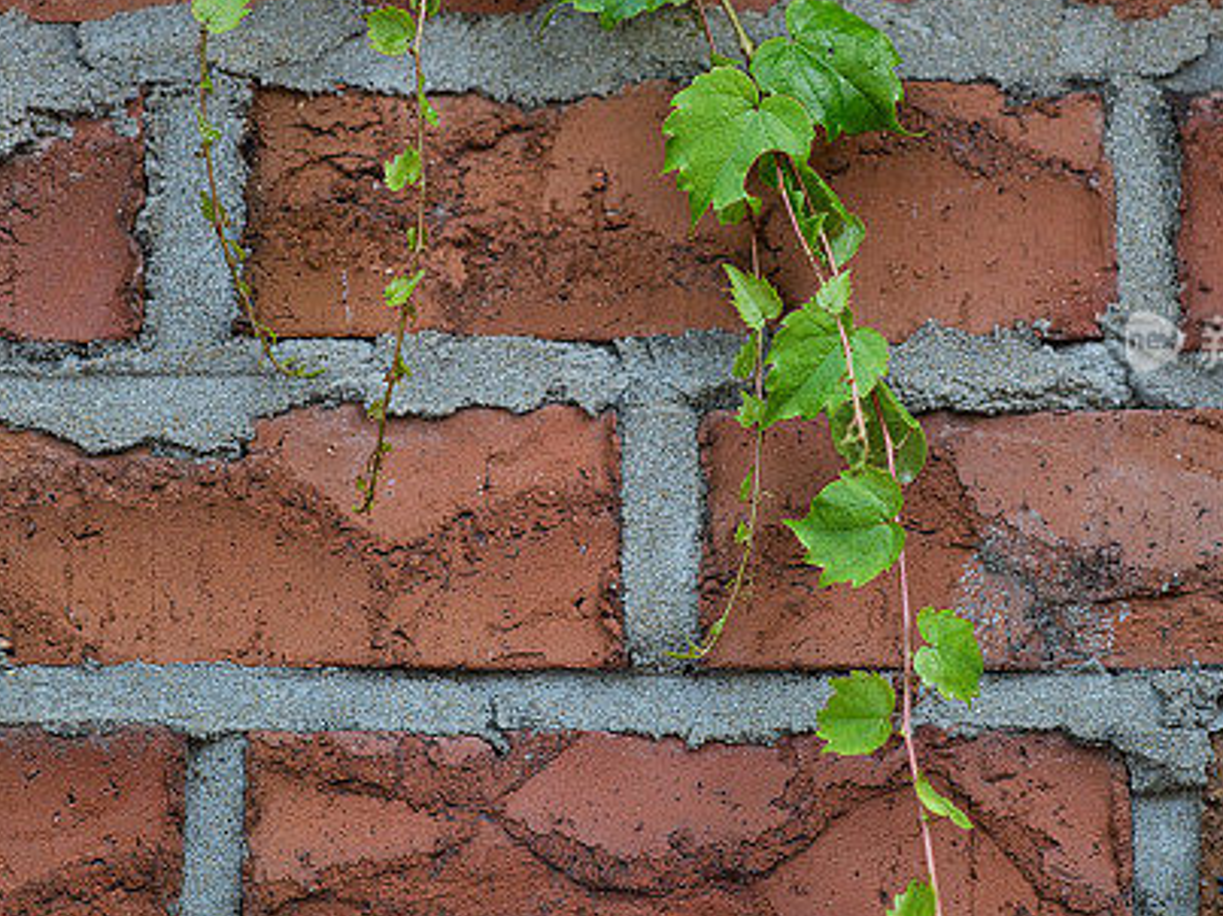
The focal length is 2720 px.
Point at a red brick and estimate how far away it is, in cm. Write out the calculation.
Pixel: (666, 862)
Endpoints: (253, 862), (1127, 862)
Size in pixels = 1127 - 253 = 874 px
Actual size: about 21.6 cm
Depth = focal length * actual size / size in pixels = 2720 * 21.6 / 874 = 67.2 cm
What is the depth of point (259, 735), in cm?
67.5
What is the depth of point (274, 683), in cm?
67.6
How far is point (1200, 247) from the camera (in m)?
0.681
